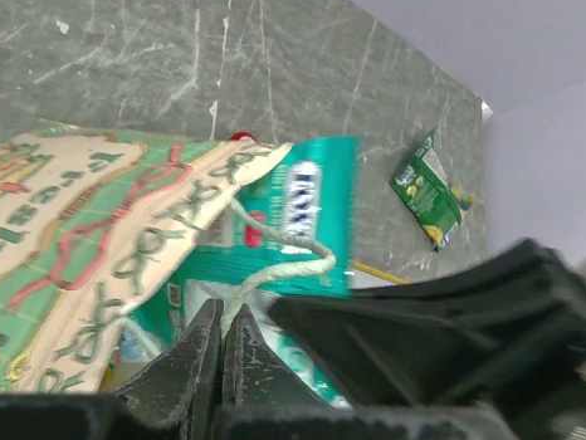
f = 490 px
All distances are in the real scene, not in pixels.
What distance separates the spot at (53, 73) from the spot at (473, 18)? No need to be exact. -> It comes to 656 millimeters.
What's the z-distance of the spot at (473, 18) from the camera? No need to be exact. -> It's roughly 825 millimeters from the lens.
how far apart the spot at (411, 303) and the spot at (425, 147)
No need to be exact. -> roughly 647 millimeters
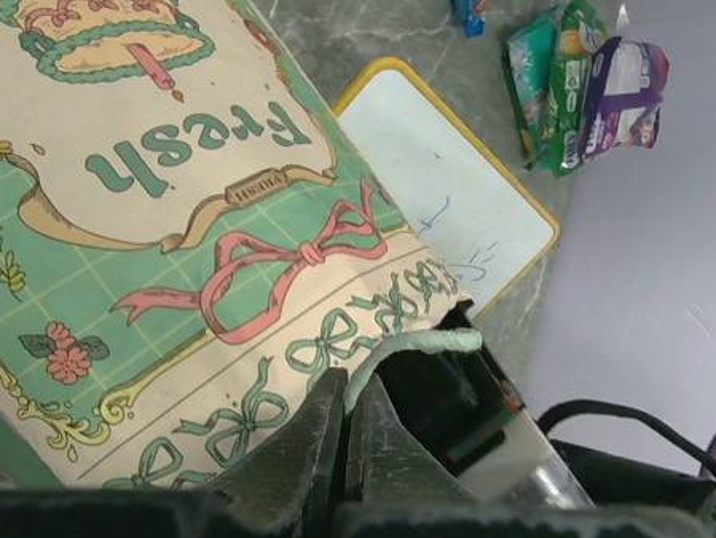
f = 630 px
What distance separates the spot at (110, 412) from the spot at (645, 334)? No need to be exact. -> It comes to 832 millimeters.
What's the z-distance of the spot at (110, 412) from the camera? No need to be exact. -> It's roughly 180 millimeters from the lens.
how far apart the spot at (616, 224) and the spot at (603, 375)
No need to be exact. -> roughly 231 millimeters
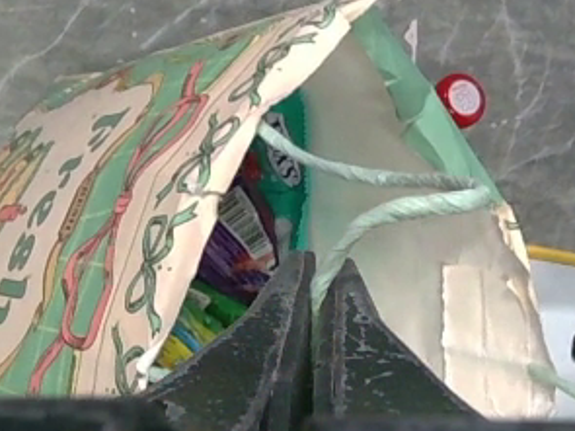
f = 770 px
What distance separates the spot at (8, 98) from the spot at (494, 61)? No need to be exact. -> It comes to 345 millimeters.
What's the z-distance of the spot at (550, 272) from the camera? No need to be exact. -> It's roughly 400 millimeters from the lens.
how far apart the spot at (468, 80) and the spot at (550, 272)
No need to be exact. -> roughly 140 millimeters
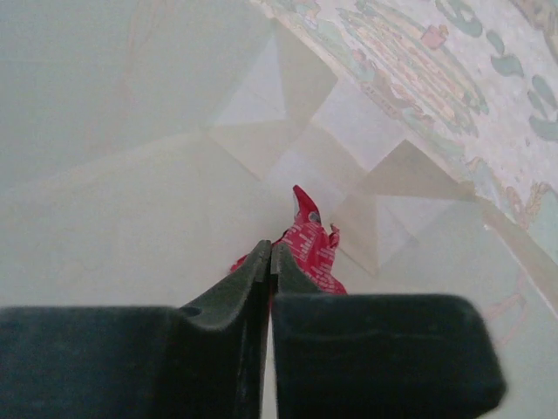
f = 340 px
What distance separates the spot at (146, 194) from the spot at (260, 177)? No need to be exact. -> It comes to 103 millimeters.
What's the z-distance of the spot at (196, 182) from the camera? No need to be exact. -> It's roughly 262 millimeters from the lens.
how far apart the spot at (94, 210) and the spot at (24, 303)
No need to be exact. -> roughly 63 millimeters
